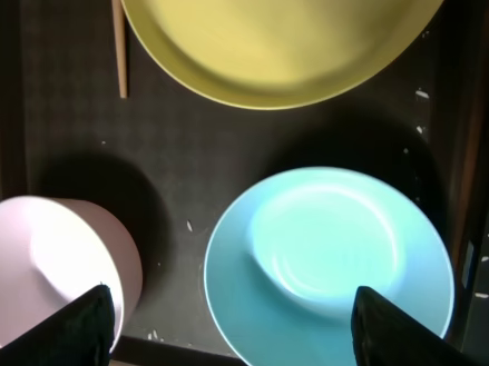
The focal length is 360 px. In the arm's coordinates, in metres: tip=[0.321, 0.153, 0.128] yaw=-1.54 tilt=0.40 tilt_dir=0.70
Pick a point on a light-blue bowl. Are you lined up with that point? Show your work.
Light-blue bowl: pixel (322, 233)
Spot straight below the gripper: (284, 218)
Error right in the picture ~ 0.023 m
Error up in the picture ~ -0.007 m
Picture right, in the arm's axes = (cos(yaw), sin(yaw)) = (cos(-1.54), sin(-1.54)) = (0.031, -1.000)
Picture up, in the arm's axes = (-sin(yaw), cos(yaw)) = (1.000, 0.031)
Move = error right * picture right + error up * picture up = 0.023 * (0.031, -1.000) + (-0.007) * (1.000, 0.031) = (-0.006, -0.023) m
New position = tip + move = (0.321, 0.153) + (-0.006, -0.023) = (0.315, 0.130) m
Distance to move = sqrt((-0.006)**2 + (-0.023)**2) = 0.024 m
Lined up (within 0.02 m)? 0.024 >= 0.02, so no
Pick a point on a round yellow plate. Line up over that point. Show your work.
Round yellow plate: pixel (265, 47)
Spot straight below the gripper: (284, 218)
Error right in the picture ~ -0.013 m
Error up in the picture ~ 0.102 m
Picture right, in the arm's axes = (cos(yaw), sin(yaw)) = (cos(-1.54), sin(-1.54)) = (0.031, -1.000)
Picture up, in the arm's axes = (-sin(yaw), cos(yaw)) = (1.000, 0.031)
Move = error right * picture right + error up * picture up = -0.013 * (0.031, -1.000) + 0.102 * (1.000, 0.031) = (0.102, 0.016) m
New position = tip + move = (0.321, 0.153) + (0.102, 0.016) = (0.423, 0.169) m
Distance to move = sqrt(0.102**2 + 0.016**2) = 0.103 m
Lined up to begin with (within 0.02 m)? 0.103 >= 0.02, so no
